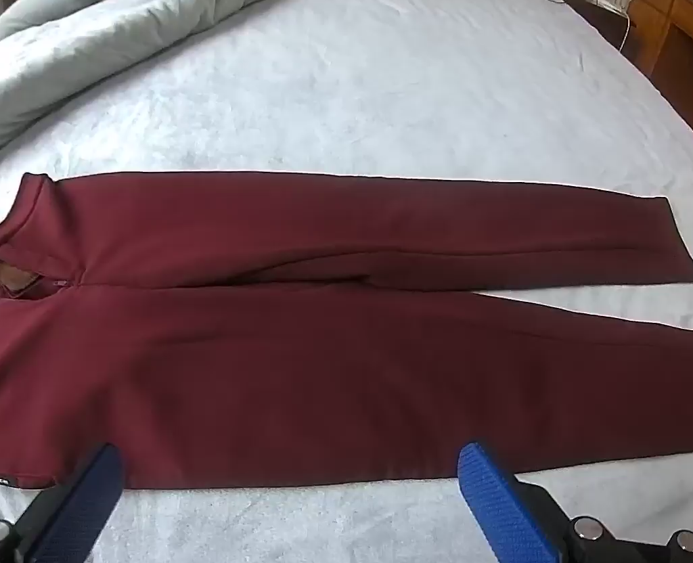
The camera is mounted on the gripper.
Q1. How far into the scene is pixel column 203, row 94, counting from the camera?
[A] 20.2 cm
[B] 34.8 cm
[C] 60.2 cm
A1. [C]

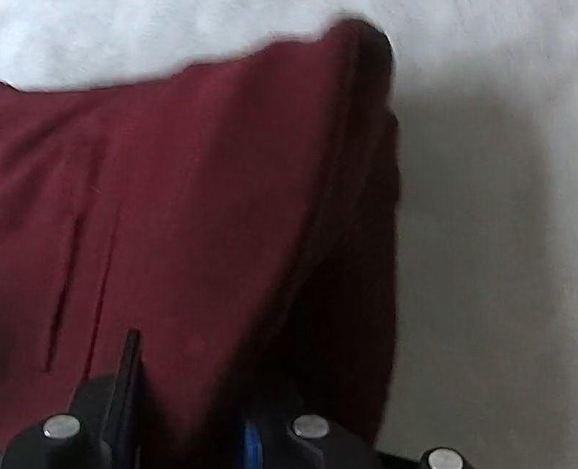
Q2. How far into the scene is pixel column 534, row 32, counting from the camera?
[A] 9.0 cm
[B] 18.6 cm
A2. [B]

